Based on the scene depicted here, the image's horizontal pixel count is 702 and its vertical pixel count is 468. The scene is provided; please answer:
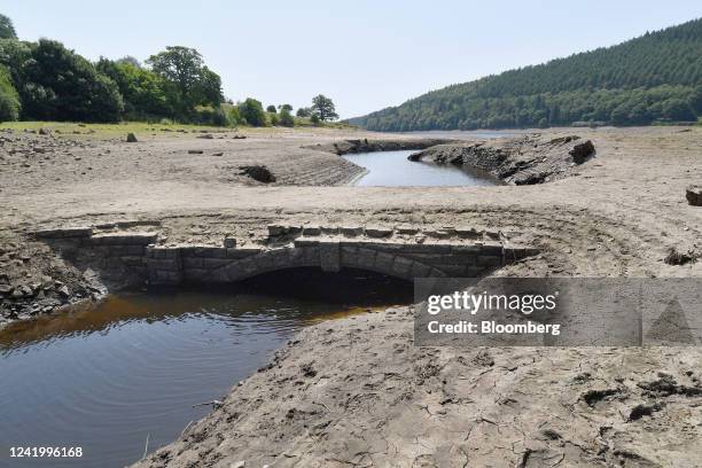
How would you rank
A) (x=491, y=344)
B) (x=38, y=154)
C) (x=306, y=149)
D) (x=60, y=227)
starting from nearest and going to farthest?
(x=491, y=344), (x=60, y=227), (x=38, y=154), (x=306, y=149)

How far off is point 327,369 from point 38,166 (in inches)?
660

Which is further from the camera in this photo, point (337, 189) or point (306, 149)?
point (306, 149)

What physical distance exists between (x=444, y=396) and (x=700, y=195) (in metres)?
8.49

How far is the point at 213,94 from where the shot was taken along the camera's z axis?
2648 inches

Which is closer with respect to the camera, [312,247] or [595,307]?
[595,307]

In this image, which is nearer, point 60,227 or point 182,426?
point 182,426

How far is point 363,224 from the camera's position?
1110cm

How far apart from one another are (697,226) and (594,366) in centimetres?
550

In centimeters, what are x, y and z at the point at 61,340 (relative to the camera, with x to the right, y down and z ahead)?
(-553, 203, 853)

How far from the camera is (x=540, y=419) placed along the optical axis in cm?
388

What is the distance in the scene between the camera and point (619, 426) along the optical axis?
12.1ft

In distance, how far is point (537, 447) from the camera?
355 cm

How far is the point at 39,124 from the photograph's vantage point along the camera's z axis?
3130 centimetres

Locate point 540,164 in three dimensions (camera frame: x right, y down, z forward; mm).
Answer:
(9882, -3612, 23250)

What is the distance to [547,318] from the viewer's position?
6.41 m

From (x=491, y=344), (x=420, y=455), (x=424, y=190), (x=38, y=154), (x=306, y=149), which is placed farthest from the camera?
(x=306, y=149)

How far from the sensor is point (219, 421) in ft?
17.7

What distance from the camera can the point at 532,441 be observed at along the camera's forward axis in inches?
143

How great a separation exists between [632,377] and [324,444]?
3.01 m

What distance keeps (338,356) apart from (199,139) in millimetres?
29323

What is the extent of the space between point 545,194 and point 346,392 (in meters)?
10.1

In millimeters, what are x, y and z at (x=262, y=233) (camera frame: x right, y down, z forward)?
(-2230, -14, 11203)
